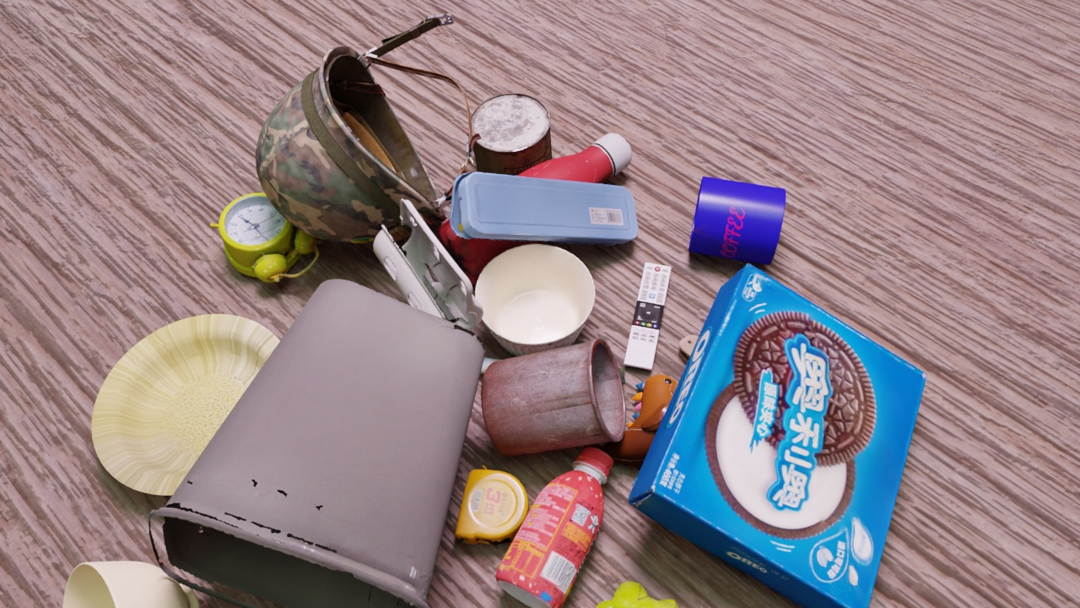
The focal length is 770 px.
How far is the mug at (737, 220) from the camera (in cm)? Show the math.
Edge pixels: (694, 214), (781, 229)
True size across the line of sight ≈ 9.4 cm
Size in the image = √((781 − 694)² + (229 − 214)²) = 88 px
Depth = focal length × true size ÷ size in the image = 770 × 9.4 ÷ 88 = 82.2 cm
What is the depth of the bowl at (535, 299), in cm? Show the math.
Edge pixels: (475, 297), (595, 297)
True size across the line of sight ≈ 11.8 cm
Size in the image = 595 − 475 = 120 px
Depth = focal length × true size ÷ size in the image = 770 × 11.8 ÷ 120 = 75.7 cm
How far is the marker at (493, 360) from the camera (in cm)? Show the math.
Edge pixels: (481, 365), (625, 373)
True size across the line of sight ≈ 14.0 cm
Size in the image = √((625 − 481)² + (373 − 365)²) = 144 px
Depth = focal length × true size ÷ size in the image = 770 × 14.0 ÷ 144 = 74.9 cm
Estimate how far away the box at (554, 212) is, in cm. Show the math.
Edge pixels: (450, 204), (636, 212)
True size across the line of sight ≈ 18.8 cm
Size in the image = √((636 − 450)² + (212 − 204)²) = 186 px
Depth = focal length × true size ÷ size in the image = 770 × 18.8 ÷ 186 = 77.8 cm
